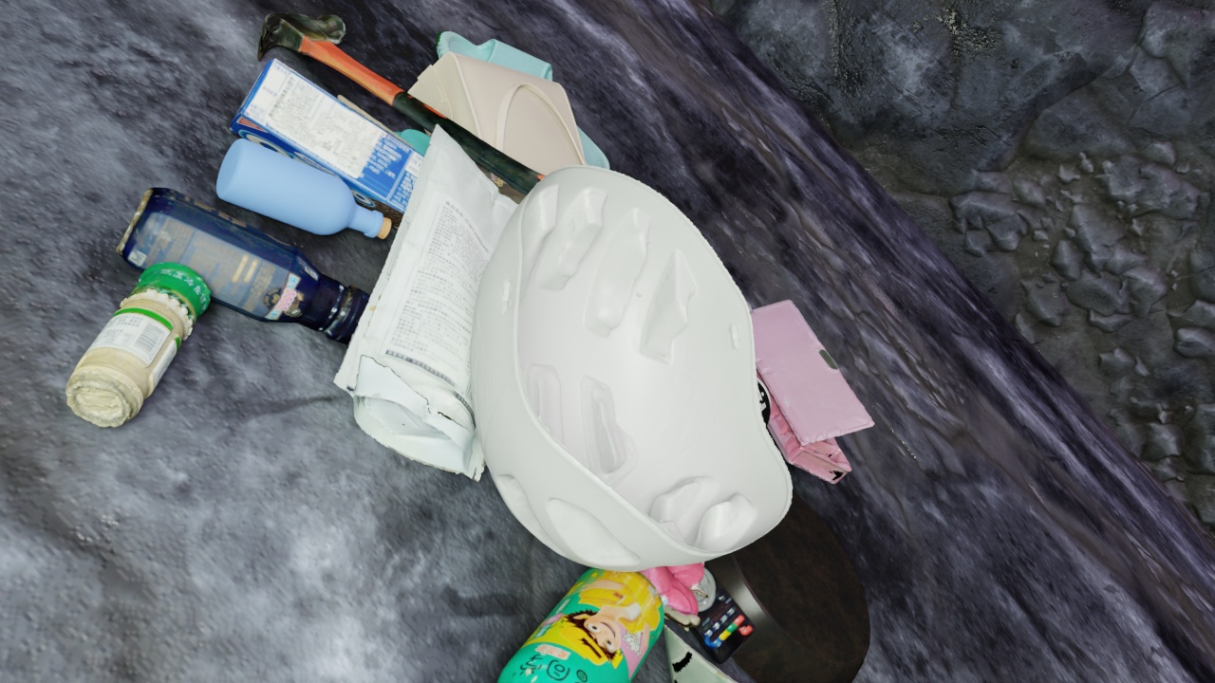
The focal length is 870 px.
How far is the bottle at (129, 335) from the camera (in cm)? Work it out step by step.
Opposite edges: (193, 269), (85, 420)
Real span ~ 10.6 cm
Span in pixels = sqrt((193 - 85)**2 + (420 - 269)**2) = 186 px
Distance from the camera = focal length * real span / span in pixels = 870 * 10.6 / 186 = 49.6 cm
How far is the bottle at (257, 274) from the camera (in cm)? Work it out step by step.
Opposite edges: (133, 217), (358, 322)
Real span ~ 16.6 cm
Span in pixels = sqrt((358 - 133)**2 + (322 - 217)**2) = 248 px
Distance from the camera = focal length * real span / span in pixels = 870 * 16.6 / 248 = 58.2 cm
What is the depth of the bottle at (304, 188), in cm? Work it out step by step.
Opposite edges: (221, 164), (390, 230)
Real span ~ 14.1 cm
Span in pixels = sqrt((390 - 221)**2 + (230 - 164)**2) = 181 px
Distance from the camera = focal length * real span / span in pixels = 870 * 14.1 / 181 = 67.8 cm
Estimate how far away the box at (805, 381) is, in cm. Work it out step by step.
Opposite edges: (751, 315), (851, 471)
Real span ~ 21.2 cm
Span in pixels = sqrt((851 - 751)**2 + (471 - 315)**2) = 185 px
Distance from the camera = focal length * real span / span in pixels = 870 * 21.2 / 185 = 99.7 cm
